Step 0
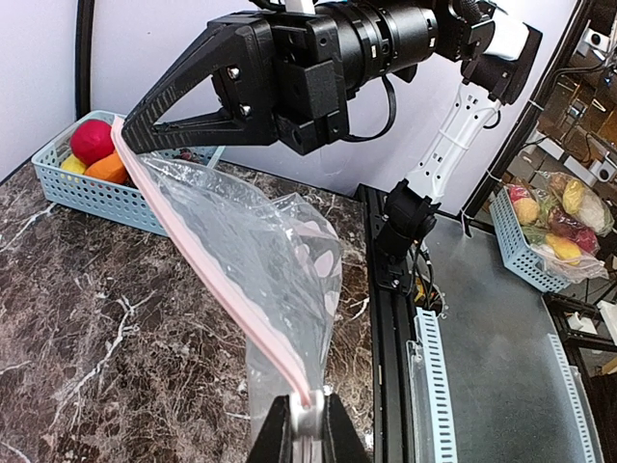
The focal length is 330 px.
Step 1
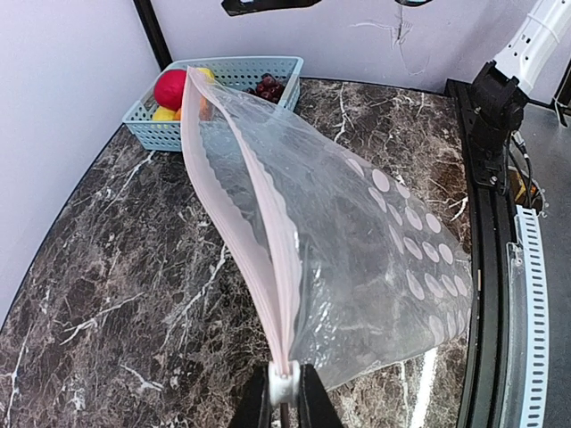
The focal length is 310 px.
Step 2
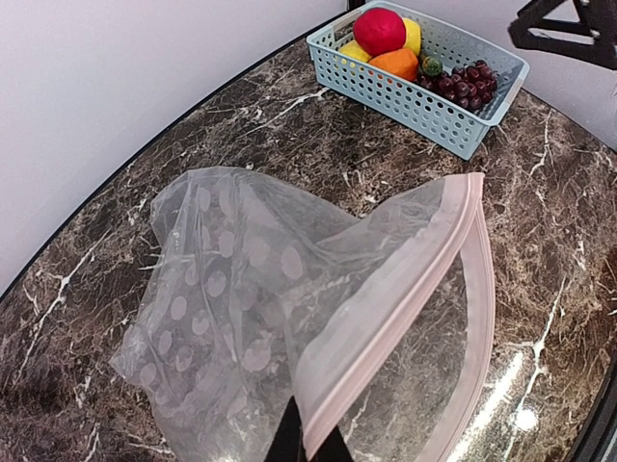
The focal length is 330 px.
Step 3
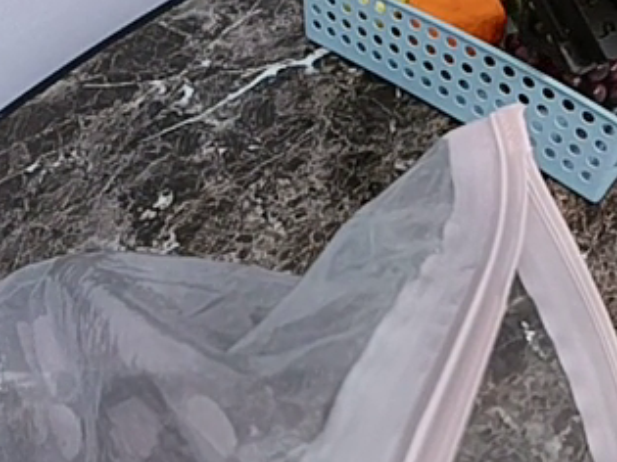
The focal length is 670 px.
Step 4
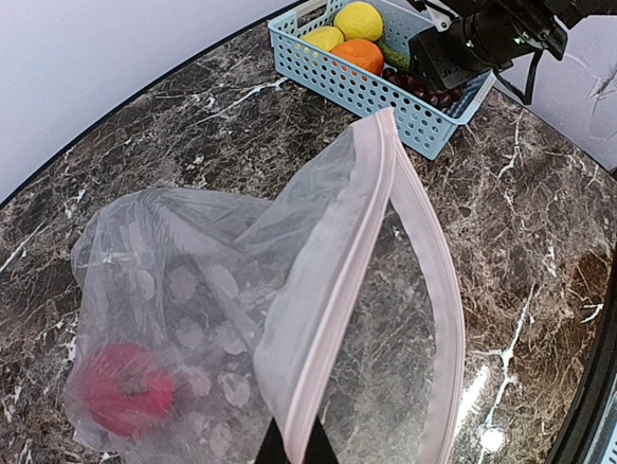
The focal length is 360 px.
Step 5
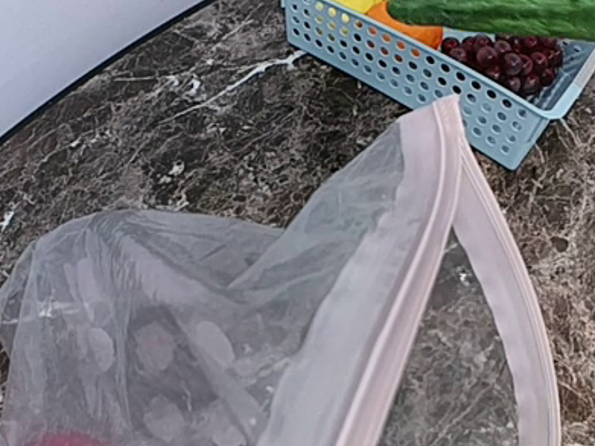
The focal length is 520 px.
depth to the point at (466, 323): 36 cm
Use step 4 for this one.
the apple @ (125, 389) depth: 28 cm
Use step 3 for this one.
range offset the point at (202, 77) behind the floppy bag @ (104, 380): 15 cm
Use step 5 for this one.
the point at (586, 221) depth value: 42 cm
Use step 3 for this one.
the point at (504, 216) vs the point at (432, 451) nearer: the point at (432, 451)
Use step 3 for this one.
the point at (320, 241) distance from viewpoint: 42 cm
